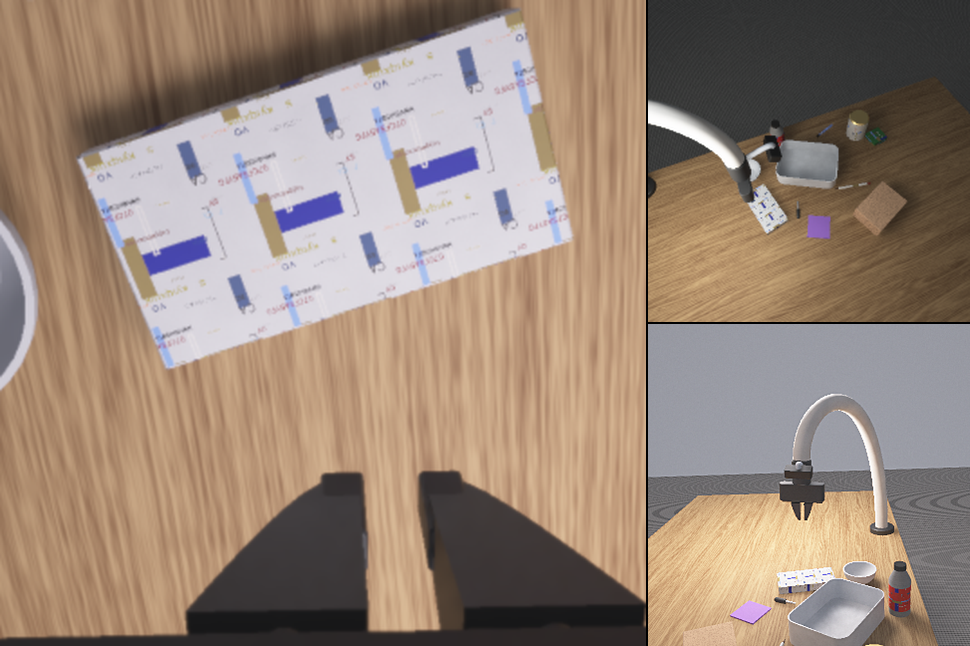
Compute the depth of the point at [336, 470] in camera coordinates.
It's 14.6 inches away.
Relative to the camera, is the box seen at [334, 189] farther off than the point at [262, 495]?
No.
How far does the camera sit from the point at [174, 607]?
Roughly 15.4 inches.
